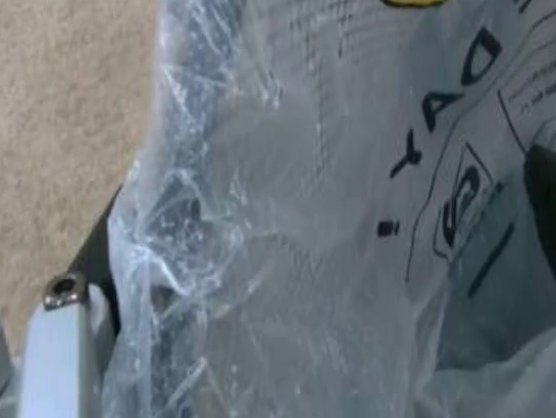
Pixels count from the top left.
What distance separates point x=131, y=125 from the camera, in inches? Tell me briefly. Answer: Point x=131, y=125 is at a depth of 14.3 in.
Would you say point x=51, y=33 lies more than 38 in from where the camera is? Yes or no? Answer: No
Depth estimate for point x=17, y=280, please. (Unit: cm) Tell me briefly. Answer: Point x=17, y=280 is at a depth of 35.6 cm.
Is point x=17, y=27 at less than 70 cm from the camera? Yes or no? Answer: Yes
